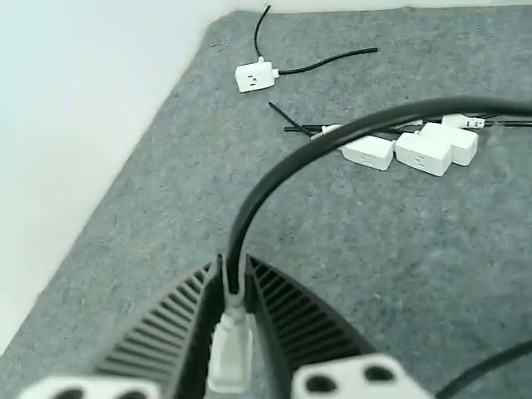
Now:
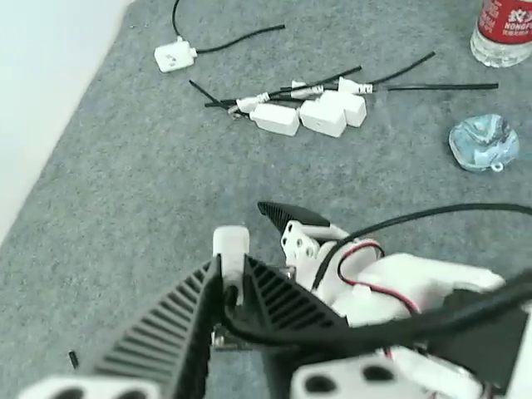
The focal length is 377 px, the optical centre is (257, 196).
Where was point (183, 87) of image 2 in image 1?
[261, 109]
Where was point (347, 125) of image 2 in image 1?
[453, 163]
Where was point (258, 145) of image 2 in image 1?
[342, 177]
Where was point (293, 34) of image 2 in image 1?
[387, 58]
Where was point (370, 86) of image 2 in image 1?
[482, 120]
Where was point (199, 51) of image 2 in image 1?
[280, 72]
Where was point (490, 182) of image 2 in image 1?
out of view
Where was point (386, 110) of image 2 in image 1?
[502, 149]
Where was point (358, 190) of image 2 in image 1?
[466, 242]
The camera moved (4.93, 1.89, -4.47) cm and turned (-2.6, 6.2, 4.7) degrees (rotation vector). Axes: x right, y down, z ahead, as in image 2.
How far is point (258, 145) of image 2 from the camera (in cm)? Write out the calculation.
In image 1: (342, 177)
Lens distortion: small
With the camera's turn undone = (342, 177) rotated by (2.6, -6.2, -4.7) degrees = (298, 155)
Shift in x = 298 − 258 = 40 px
Pixels from centre = 298 − 257 = 41 px
Depth = (focal length × move right − pixels from centre × move ahead) ÷ shift = (377 × 4.93 − 41 × (-4.47)) ÷ 40 = (1858.61 − (-183.27)) ÷ 40 = 2041.88 ÷ 40 = 51.0 cm
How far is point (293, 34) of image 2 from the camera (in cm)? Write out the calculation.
In image 1: (387, 58)
Lens distortion: small
With the camera's turn undone = (387, 58) rotated by (2.6, -6.2, -4.7) degrees = (333, 34)
Shift in x = 333 − 293 = 40 px
Pixels from centre = 333 − 257 = 76 px
Depth = (focal length × move right − pixels from centre × move ahead) ÷ shift = (377 × 4.93 − 76 × (-4.47)) ÷ 40 = (1858.61 − (-339.72)) ÷ 40 = 2198.33 ÷ 40 = 55.0 cm
